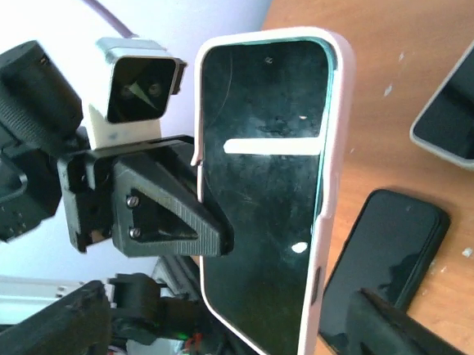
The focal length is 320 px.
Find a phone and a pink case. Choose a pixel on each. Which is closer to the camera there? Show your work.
Phone: pixel (399, 230), depth ≈ 26.2 cm
Pink case: pixel (345, 72), depth ≈ 10.3 cm
Comparison: 10.3 < 26.2
Answer: pink case
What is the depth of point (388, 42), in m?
0.357
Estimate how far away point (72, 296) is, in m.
0.079
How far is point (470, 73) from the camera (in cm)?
25.2
